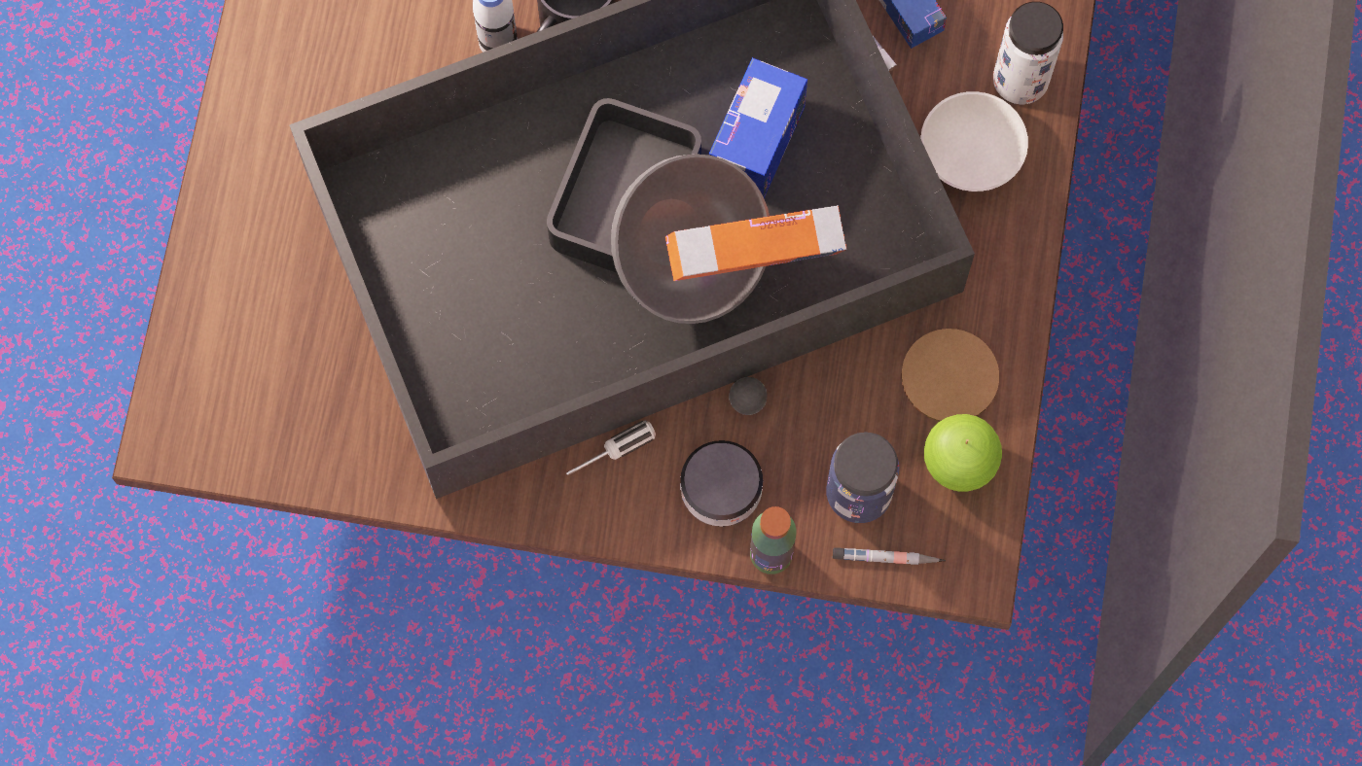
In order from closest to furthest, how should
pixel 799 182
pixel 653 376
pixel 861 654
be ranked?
pixel 653 376
pixel 799 182
pixel 861 654

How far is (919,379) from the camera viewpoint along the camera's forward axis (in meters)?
2.913

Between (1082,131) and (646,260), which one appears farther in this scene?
(1082,131)

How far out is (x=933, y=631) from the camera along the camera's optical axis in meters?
3.514

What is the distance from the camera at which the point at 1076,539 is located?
3.550 meters

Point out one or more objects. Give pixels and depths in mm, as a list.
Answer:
- bottle [772,540]: 2749 mm
- box [761,121]: 2916 mm

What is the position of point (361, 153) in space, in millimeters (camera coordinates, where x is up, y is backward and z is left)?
(248, -2983, 344)

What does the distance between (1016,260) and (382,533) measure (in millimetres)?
1005

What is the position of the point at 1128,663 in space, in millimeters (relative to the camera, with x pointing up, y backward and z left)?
(-322, -3175, -513)

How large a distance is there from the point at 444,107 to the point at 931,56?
0.535 m

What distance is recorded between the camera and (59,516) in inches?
140.16

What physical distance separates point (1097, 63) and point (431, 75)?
3.910 ft

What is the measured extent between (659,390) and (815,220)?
237mm

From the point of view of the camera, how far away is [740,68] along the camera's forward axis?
3.018m

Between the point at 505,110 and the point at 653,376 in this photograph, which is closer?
the point at 653,376

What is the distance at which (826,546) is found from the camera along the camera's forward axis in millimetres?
2864

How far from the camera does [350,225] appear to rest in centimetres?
296.5

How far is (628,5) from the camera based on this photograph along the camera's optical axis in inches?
114.68
